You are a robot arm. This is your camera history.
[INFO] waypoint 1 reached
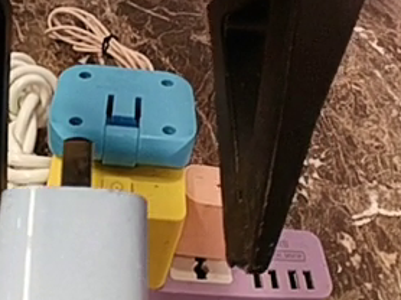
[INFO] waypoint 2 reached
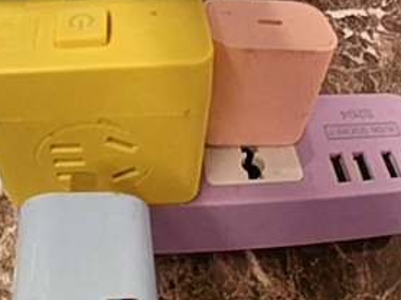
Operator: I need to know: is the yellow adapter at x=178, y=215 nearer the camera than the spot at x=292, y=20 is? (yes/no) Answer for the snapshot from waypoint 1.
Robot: no
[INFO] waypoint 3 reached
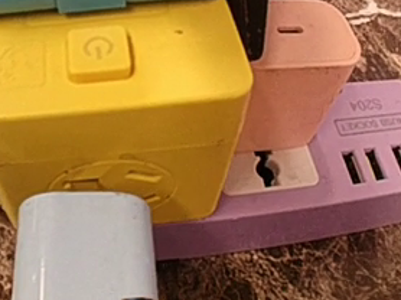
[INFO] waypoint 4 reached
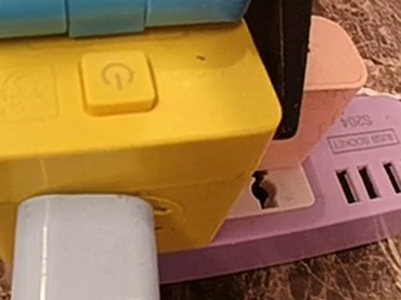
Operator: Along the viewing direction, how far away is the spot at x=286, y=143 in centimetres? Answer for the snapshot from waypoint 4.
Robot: 14.4 cm
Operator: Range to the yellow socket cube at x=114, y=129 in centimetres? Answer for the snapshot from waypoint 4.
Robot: 8.0 cm
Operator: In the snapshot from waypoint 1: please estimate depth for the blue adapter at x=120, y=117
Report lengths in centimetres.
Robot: 21.3 cm
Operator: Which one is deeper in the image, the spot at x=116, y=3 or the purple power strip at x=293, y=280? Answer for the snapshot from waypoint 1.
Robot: the spot at x=116, y=3
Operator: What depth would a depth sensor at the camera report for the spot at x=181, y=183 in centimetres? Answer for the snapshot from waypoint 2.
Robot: 14.1 cm
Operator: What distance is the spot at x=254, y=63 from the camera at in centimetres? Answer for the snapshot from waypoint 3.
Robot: 12.9 cm
